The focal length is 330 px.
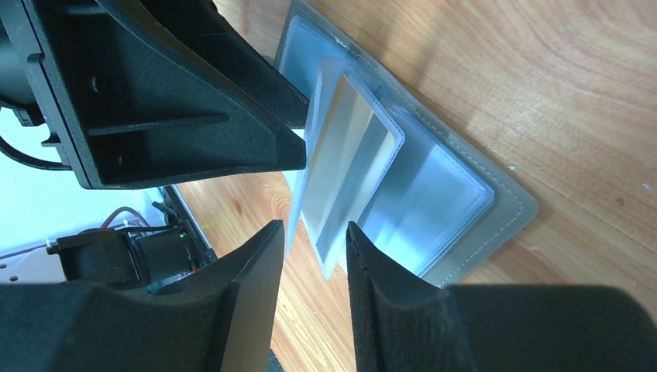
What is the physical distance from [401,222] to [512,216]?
0.171 ft

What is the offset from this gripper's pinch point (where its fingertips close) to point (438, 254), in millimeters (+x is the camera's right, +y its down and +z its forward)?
(57, 12, 2)

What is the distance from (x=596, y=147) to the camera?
9.8 cm

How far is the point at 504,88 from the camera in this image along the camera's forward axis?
0.114 m

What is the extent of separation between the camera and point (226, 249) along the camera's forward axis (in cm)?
37.1

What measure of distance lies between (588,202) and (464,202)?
4.1 cm

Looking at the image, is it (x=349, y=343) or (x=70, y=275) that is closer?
(x=349, y=343)

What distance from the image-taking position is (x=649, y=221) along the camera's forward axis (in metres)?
0.093

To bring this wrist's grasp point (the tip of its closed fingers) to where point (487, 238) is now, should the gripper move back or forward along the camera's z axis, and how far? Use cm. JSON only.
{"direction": "back", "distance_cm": 1.8}

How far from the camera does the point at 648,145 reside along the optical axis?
0.293ft

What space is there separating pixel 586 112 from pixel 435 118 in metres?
0.051

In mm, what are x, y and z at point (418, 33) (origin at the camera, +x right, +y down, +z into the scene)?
(38, -61, 134)

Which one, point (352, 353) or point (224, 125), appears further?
point (352, 353)

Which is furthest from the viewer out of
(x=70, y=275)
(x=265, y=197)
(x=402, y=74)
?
(x=70, y=275)

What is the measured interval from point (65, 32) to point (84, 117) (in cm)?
2.7

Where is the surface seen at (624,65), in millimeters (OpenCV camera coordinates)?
(81, -32, 89)

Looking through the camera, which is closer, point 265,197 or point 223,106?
point 223,106

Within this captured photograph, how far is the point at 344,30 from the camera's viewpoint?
6.44 inches

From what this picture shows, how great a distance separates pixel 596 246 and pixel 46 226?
2.743 feet

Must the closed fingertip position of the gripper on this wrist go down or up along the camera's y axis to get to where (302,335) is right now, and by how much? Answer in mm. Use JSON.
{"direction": "down", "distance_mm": 107}

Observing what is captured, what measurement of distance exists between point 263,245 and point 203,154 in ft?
0.169

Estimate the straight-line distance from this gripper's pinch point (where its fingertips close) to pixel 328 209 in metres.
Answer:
0.034

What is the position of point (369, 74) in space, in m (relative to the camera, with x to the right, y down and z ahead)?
(0.021, -0.051, 0.155)

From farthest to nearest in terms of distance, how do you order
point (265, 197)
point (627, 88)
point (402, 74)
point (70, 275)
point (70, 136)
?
1. point (70, 275)
2. point (265, 197)
3. point (402, 74)
4. point (70, 136)
5. point (627, 88)

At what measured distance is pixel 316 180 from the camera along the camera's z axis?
7.29 inches

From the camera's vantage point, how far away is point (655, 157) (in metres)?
0.089

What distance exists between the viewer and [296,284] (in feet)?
0.869
